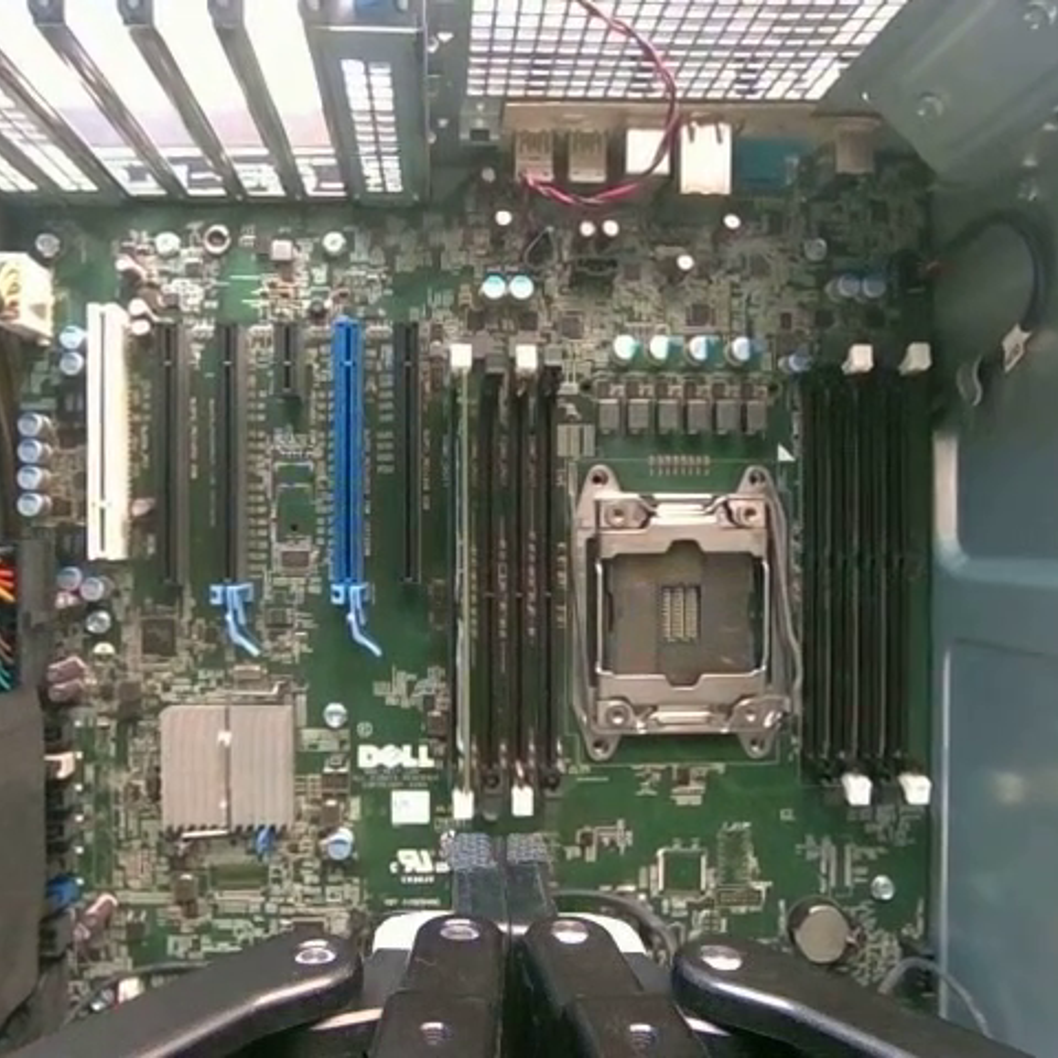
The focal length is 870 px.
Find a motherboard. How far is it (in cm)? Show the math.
Pixel: (470, 512)
Edge pixels: (59, 564), (925, 561)
Span in pixels = √((925 − 59)² + (564 − 561)²) = 866 px
True span ≈ 31.0 cm
Distance from the camera = focal length × true span / span in pixels = 870 × 31.0 / 866 = 31.1 cm
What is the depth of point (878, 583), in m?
0.308
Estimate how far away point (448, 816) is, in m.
0.310
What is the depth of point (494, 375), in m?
0.292
